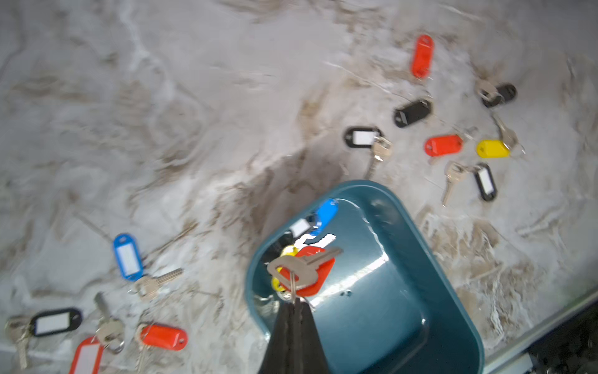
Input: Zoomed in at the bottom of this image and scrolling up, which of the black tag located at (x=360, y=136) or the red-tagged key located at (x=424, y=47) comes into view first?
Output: the black tag
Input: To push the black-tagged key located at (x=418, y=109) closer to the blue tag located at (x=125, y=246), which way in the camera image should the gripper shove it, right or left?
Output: left
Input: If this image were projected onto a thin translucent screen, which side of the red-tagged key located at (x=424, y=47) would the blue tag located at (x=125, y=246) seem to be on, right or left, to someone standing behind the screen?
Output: right
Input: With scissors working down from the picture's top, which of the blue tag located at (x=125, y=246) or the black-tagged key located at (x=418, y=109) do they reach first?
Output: the black-tagged key
